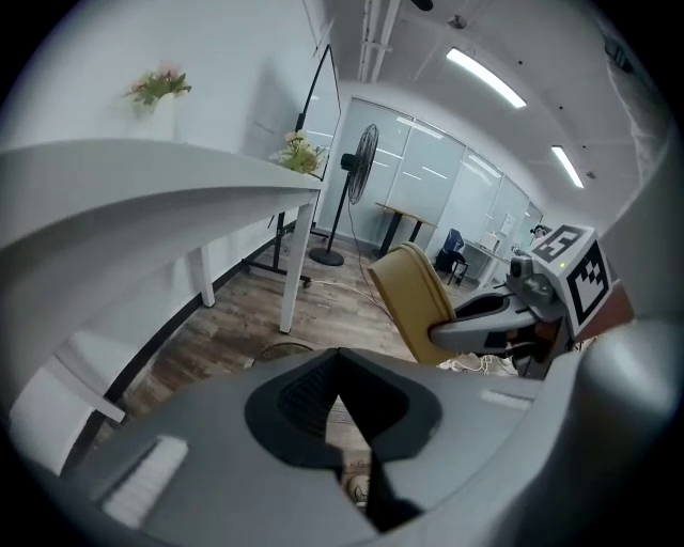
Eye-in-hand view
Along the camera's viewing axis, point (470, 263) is 317 cm out.
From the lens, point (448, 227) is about 286 cm away.
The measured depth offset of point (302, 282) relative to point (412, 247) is 113 cm.
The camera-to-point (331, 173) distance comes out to 252 cm.
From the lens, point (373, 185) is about 259 cm away.
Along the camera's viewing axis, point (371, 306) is 130 cm out.
